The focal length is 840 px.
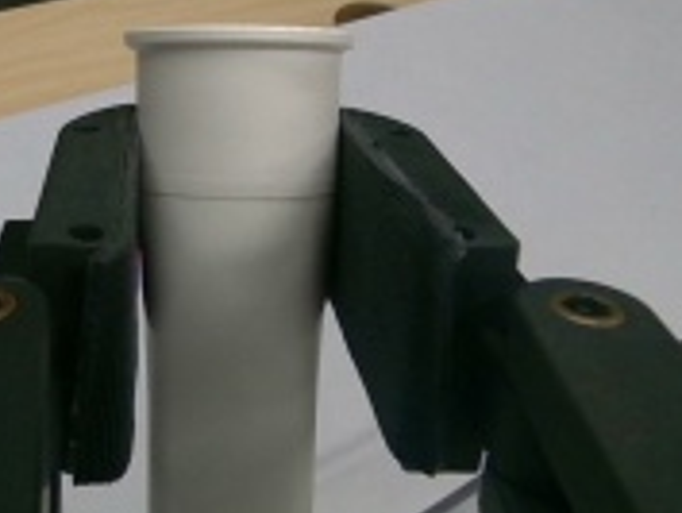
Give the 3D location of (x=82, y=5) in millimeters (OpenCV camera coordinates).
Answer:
(-134, -131, 414)

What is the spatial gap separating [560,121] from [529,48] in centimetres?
5.6

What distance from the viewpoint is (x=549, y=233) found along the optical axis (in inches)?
13.64

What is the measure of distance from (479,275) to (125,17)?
37.8 centimetres

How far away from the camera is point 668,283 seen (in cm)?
34.5

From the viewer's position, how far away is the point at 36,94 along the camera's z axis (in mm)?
364

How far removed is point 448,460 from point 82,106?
0.288 meters

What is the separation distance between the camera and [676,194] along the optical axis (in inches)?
15.08

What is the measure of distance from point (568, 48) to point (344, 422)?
26.0cm

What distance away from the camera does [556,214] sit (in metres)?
0.356

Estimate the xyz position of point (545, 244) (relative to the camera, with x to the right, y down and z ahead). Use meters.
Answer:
(0.076, -0.005, 0.342)

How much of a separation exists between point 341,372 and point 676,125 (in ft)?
0.744

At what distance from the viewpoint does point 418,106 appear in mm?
383

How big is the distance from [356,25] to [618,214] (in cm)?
14.9

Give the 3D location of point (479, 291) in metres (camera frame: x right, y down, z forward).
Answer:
(0.012, 0.003, 0.081)

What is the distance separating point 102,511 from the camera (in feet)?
0.755

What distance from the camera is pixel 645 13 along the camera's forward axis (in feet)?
1.584

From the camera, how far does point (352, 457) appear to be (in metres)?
0.261
